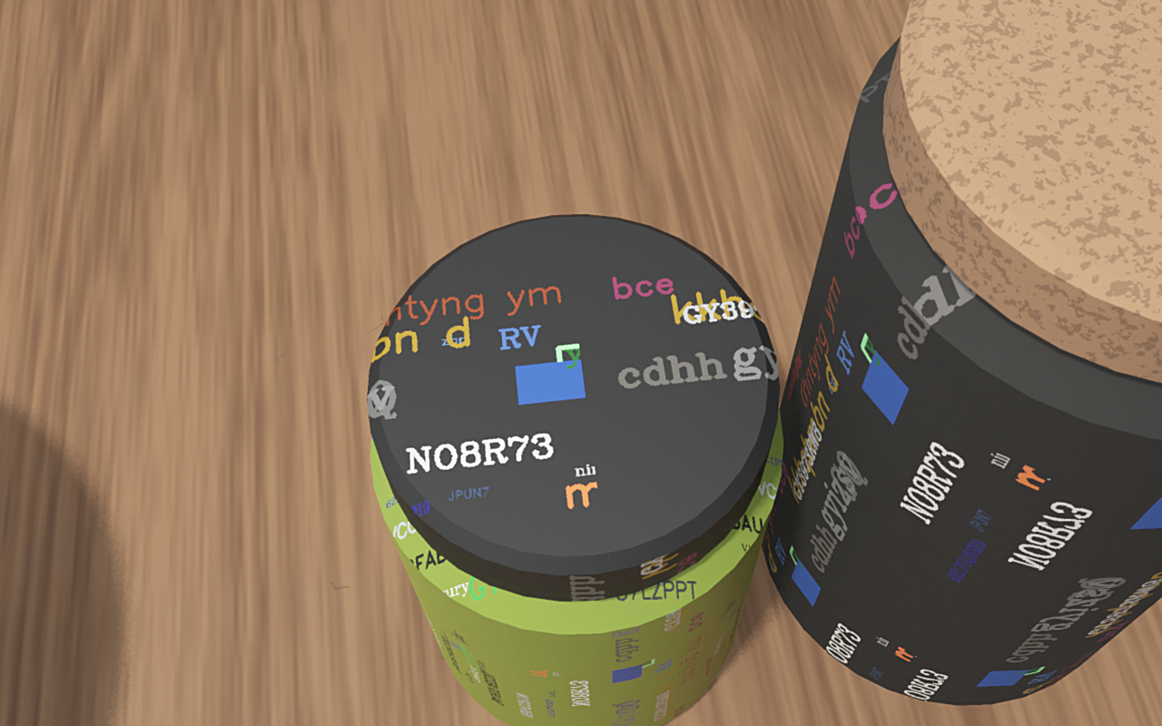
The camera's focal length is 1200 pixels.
point (1037,262) or point (743,428) in front: point (1037,262)
shallower of the jar at (577,465) and point (969,112): point (969,112)
farther target (point (481,298), point (852,210)): point (481,298)
measured distance point (743,428) to the jar at (577,465) (m): 0.024
point (814,328) vs point (990,126) farther: point (814,328)
distance from point (969,112) to point (852,210) (m): 0.024
